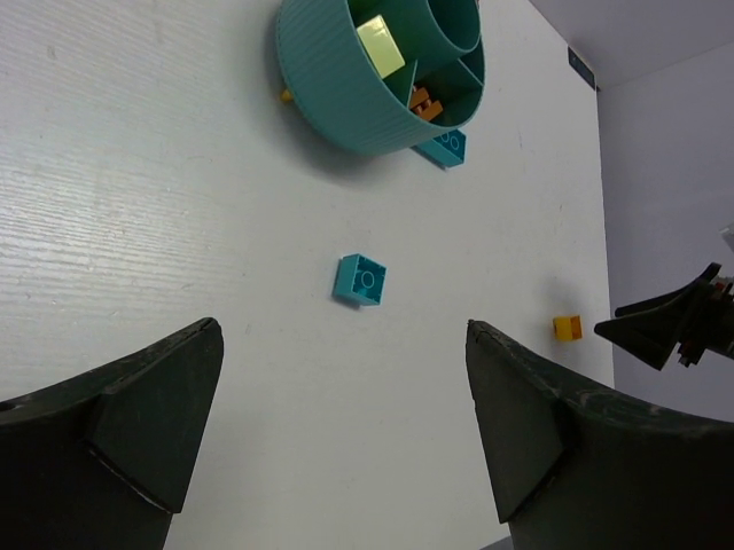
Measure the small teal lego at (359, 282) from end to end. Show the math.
True size ≈ 3.6 cm
Endpoints: (355, 302), (365, 256)
Size in pixels = √((365 − 355)² + (302 − 256)²) = 47 px
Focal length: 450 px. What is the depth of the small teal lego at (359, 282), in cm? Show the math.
Distance from the camera = focal length × true size / size in pixels = 450 × 3.6 / 47 = 34.5 cm
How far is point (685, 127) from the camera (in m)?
0.73
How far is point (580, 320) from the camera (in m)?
0.65
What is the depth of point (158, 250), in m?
0.27
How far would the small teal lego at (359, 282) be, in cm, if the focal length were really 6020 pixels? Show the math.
Distance from the camera = focal length × true size / size in pixels = 6020 × 3.6 / 47 = 461.1 cm
